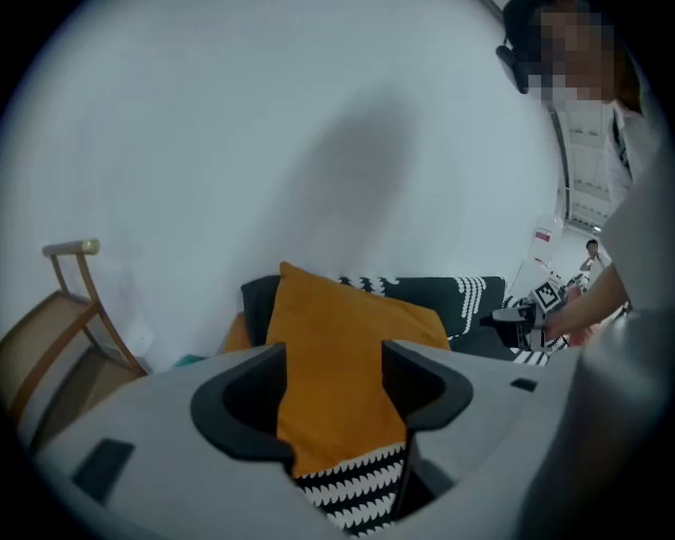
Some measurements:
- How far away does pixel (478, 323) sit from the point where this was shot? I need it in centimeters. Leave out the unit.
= 72
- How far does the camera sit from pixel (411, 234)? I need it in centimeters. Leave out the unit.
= 47
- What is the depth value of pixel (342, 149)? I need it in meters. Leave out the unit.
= 0.32
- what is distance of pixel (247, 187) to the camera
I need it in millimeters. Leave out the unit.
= 296
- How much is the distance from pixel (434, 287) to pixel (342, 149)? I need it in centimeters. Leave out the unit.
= 55
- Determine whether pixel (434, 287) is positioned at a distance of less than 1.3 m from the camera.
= yep
